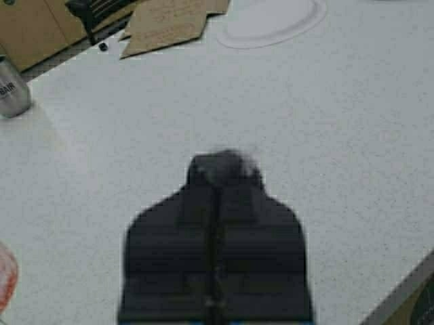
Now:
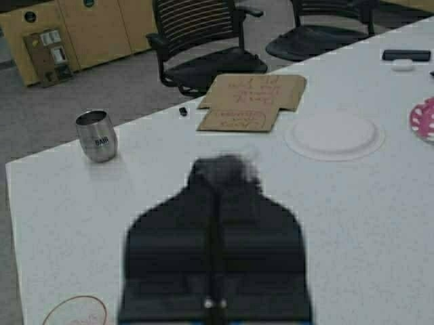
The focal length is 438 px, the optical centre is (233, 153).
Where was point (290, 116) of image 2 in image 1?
[221, 19]
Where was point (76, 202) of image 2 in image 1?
out of view
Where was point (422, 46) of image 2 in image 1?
out of view
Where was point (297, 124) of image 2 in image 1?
[229, 23]
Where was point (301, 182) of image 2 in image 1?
[241, 71]
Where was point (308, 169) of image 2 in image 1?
[247, 57]
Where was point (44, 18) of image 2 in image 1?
out of view
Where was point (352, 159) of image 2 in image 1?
[295, 35]
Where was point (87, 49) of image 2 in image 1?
[22, 53]
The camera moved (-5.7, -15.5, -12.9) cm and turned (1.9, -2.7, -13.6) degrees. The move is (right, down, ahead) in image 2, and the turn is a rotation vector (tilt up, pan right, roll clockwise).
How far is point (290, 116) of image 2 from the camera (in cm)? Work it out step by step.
Match in image 1: (221, 19)
Lens distortion: small
Corrected for the turn = (221, 19) rotated by (-1.9, 2.7, 13.6) degrees = (271, 38)
Disparity in y = 38 - 116 = -78 px
Pixels from centre = 38 - 153 = -115 px
Depth = (focal length · move down - pixels from centre · move ahead) / disparity = (438 · (-15.5) - (-115) · (-12.9)) / (-78) = (-6789 - 1483.5) / (-78) = -8272.5 / (-78) = 106.1 cm
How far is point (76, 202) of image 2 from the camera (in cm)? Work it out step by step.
Match in image 1: out of view, so can't triangulate
Estimated depth ≈ 88.1 cm
